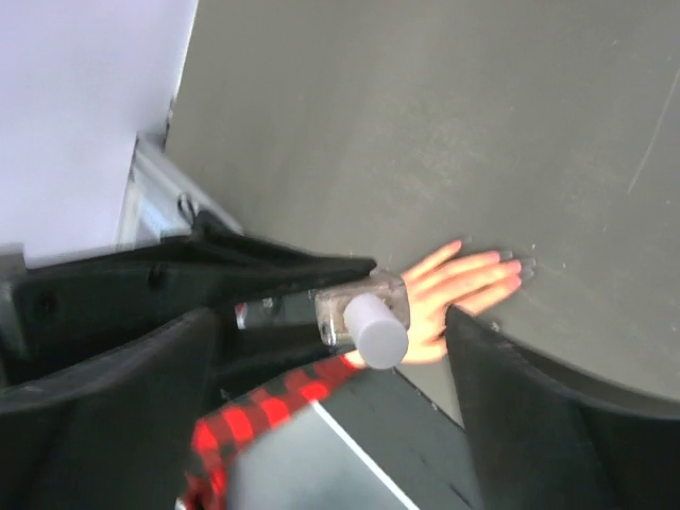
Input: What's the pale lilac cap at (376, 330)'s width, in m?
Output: roughly 0.015 m
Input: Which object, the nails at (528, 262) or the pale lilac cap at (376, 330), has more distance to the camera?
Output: The nails is further.
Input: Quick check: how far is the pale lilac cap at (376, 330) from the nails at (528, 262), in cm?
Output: It's about 28.1 cm.
